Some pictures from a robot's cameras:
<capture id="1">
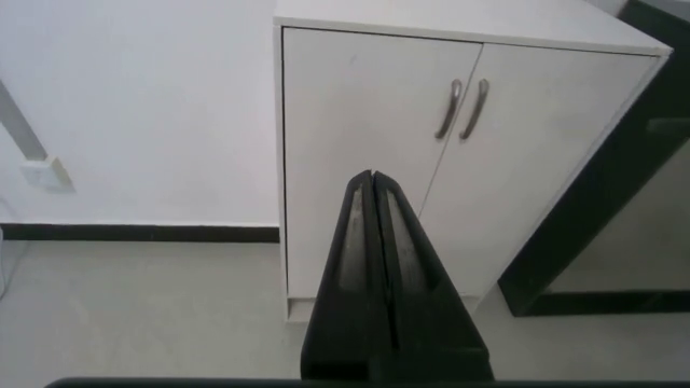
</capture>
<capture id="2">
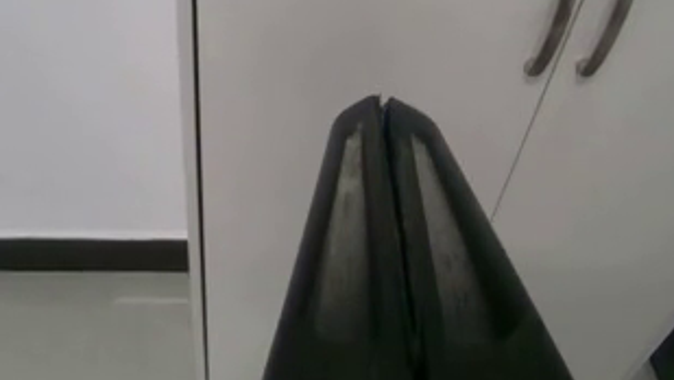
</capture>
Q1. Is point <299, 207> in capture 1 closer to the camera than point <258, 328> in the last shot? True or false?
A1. True.

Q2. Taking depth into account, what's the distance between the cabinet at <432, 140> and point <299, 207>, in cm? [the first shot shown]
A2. 22.5 cm.

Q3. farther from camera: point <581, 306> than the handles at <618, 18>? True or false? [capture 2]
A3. True.

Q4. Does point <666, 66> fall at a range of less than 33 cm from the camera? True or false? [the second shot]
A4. False.

